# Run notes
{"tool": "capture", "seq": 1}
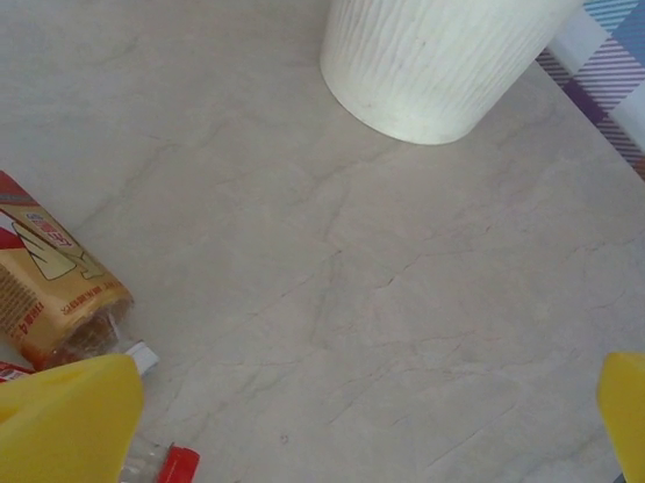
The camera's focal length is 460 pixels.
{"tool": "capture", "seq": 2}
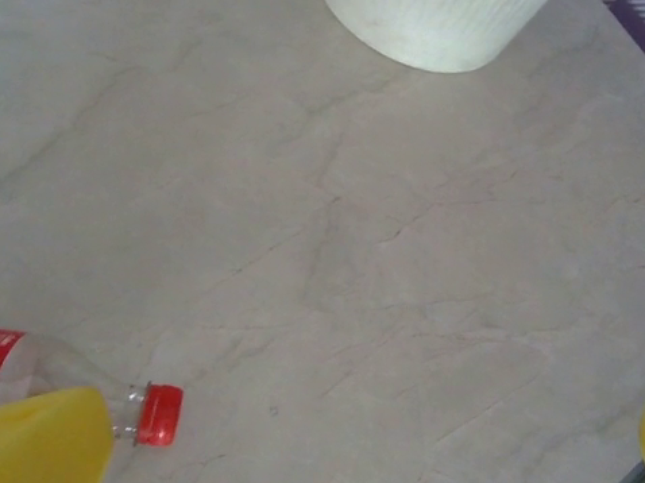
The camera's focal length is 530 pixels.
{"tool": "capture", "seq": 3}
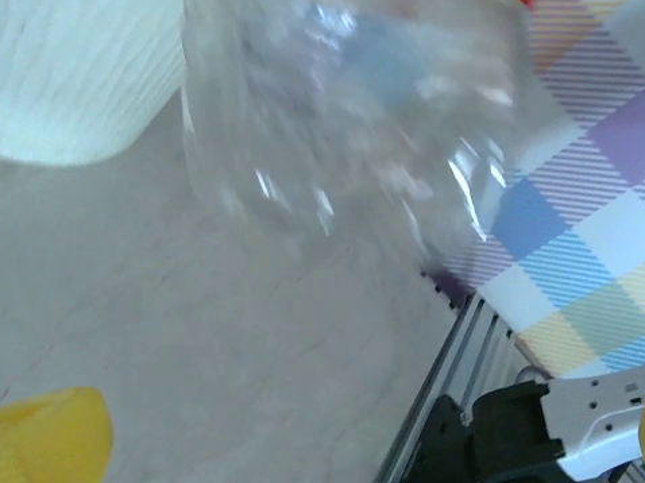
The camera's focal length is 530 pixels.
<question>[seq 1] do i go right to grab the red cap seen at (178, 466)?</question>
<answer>No.</answer>
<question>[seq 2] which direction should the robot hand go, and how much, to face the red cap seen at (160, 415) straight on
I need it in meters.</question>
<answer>Left by 0.107 meters, down by 0.136 meters.</answer>
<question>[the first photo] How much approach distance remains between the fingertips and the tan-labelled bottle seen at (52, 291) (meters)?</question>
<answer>0.147 meters.</answer>
